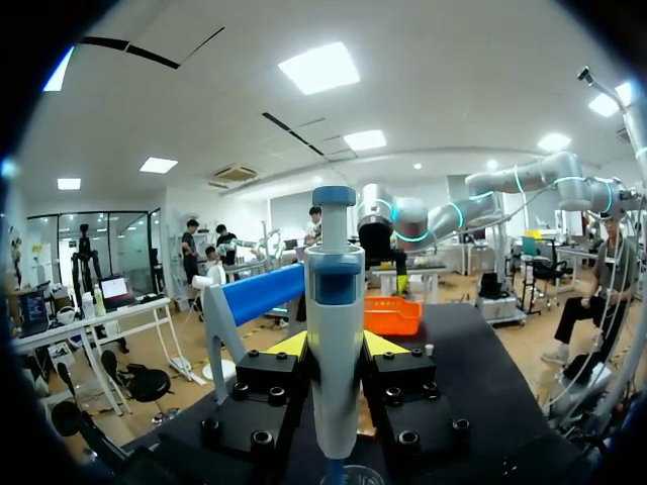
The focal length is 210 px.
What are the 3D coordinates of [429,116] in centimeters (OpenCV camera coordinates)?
(129.3, -184.4, 226.7)

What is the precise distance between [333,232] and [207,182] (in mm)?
5018

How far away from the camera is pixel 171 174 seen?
2.999 metres

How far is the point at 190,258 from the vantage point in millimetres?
3433

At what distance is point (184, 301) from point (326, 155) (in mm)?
3896

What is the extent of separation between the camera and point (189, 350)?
1.852m

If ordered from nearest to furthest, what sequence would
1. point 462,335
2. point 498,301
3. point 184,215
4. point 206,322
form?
point 206,322 < point 462,335 < point 498,301 < point 184,215

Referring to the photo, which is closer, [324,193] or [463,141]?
[324,193]

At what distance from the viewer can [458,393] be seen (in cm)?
31.2

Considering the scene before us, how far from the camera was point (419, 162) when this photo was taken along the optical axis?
3928 mm

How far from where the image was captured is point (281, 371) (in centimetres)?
7.1

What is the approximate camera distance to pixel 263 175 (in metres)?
4.415

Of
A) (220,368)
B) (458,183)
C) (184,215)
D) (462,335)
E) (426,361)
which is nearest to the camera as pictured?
(426,361)

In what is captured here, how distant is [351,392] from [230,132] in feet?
10.144

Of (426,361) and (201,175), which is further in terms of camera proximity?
(201,175)

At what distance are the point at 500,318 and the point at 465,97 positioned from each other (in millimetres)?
2557

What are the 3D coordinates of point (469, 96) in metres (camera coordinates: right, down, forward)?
(1.585, -1.825, 1.613)

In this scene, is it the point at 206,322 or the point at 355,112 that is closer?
the point at 206,322

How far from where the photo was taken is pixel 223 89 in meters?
1.406

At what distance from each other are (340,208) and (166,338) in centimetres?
320.4

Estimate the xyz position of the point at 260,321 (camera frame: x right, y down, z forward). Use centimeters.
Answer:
(-104.4, 98.7, 283.6)

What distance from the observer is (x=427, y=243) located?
622mm

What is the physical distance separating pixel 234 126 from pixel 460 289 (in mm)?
4368
